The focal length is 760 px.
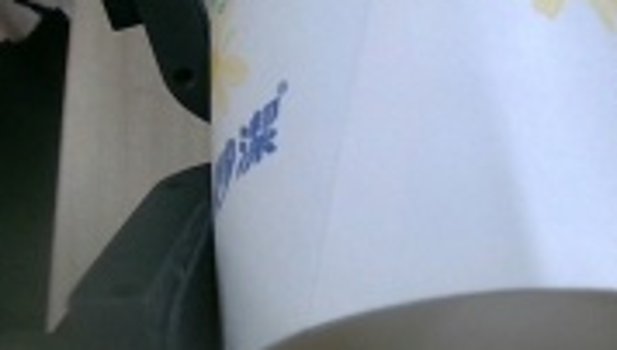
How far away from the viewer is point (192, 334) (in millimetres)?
68

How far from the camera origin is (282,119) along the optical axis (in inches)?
2.54

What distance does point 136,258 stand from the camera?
7.1 centimetres

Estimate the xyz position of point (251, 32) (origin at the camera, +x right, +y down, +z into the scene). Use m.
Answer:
(-0.005, -0.013, 0.070)

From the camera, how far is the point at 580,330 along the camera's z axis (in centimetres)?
6.2

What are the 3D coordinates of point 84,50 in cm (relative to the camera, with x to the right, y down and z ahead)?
(-5.3, -3.0, 18.7)

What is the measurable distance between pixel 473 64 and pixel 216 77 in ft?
0.092

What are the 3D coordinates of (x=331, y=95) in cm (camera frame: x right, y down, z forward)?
(0.2, -0.7, 6.2)

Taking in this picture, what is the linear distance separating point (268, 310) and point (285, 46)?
2.3 cm

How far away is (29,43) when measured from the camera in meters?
0.289

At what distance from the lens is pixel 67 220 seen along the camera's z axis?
175 mm

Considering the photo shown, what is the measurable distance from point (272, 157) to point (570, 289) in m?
0.026

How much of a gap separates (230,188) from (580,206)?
0.031 metres

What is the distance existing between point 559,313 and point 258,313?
0.96 inches

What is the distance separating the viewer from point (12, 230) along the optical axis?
10.29 inches

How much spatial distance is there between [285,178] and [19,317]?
8.44 inches

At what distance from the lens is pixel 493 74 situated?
5.9cm

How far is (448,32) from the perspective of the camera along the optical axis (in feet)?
0.200
